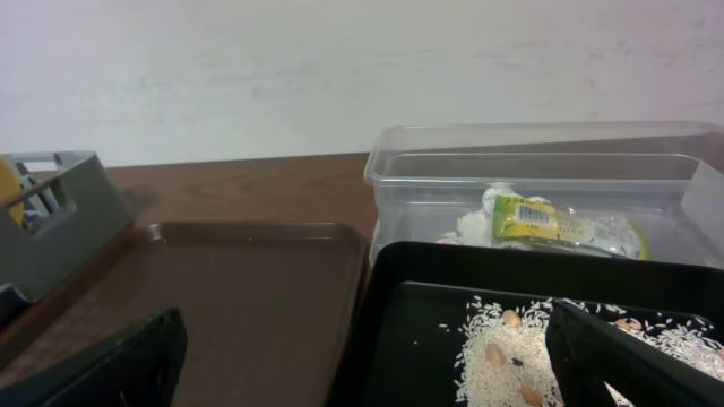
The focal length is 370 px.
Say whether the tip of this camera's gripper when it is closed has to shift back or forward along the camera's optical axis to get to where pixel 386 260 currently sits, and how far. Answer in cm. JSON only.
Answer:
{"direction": "forward", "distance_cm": 23.3}

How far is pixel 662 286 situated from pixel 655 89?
15.38 inches

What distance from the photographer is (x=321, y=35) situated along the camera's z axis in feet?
1.733

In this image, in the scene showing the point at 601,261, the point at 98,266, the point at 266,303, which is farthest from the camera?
the point at 98,266

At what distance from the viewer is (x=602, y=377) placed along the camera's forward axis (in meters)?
0.072

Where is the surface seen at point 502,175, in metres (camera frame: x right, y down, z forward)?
(0.158, -0.029, 0.402)

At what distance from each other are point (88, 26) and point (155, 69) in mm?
109

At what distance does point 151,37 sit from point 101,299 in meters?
0.399

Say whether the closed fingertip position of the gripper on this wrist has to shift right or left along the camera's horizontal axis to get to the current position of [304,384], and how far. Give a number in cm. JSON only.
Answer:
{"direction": "left", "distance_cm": 3.9}

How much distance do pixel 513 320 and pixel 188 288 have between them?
0.302 m

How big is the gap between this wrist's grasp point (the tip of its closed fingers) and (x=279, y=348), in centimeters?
22.5

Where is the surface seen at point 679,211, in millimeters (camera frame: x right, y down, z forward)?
(328, 10, 372)

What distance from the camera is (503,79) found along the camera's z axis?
538 millimetres

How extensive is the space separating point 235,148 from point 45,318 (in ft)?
1.189

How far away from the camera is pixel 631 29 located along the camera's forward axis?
0.492 metres

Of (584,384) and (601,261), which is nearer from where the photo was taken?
(584,384)

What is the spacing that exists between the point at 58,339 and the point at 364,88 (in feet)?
1.540

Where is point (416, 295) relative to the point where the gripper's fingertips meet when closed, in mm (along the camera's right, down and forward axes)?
(52, 49, 233)

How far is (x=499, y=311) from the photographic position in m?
0.300

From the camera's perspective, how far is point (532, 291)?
1.019 feet

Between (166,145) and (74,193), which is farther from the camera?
(166,145)

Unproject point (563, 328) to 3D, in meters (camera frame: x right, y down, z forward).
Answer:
(0.048, 0.030, 0.086)

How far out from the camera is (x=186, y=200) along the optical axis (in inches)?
20.95

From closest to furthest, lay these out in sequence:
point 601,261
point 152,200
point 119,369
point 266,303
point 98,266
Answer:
1. point 119,369
2. point 601,261
3. point 266,303
4. point 98,266
5. point 152,200

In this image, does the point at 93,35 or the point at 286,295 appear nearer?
the point at 286,295

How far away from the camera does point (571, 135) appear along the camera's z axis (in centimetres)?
37.2

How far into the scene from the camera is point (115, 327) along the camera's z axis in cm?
32.8
